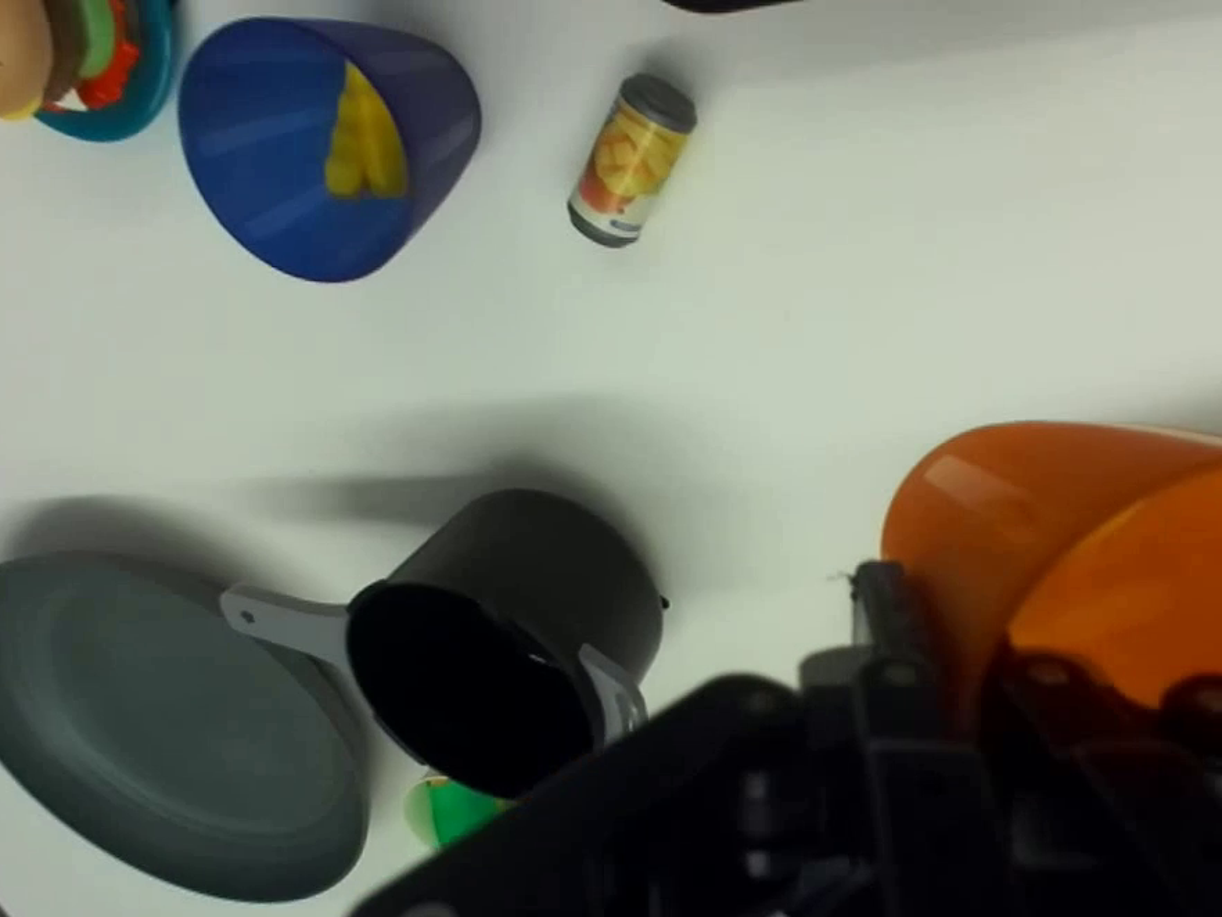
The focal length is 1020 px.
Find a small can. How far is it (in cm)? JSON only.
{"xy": [650, 122], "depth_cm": 32.9}
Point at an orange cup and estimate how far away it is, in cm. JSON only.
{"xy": [1167, 556], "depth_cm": 18.5}
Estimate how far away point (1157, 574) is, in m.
0.187
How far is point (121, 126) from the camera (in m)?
0.384
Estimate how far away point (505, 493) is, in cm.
44.0
